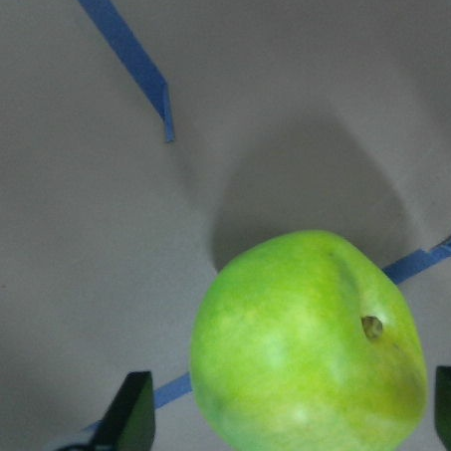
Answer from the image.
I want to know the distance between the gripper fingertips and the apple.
It measures 3.0 centimetres.
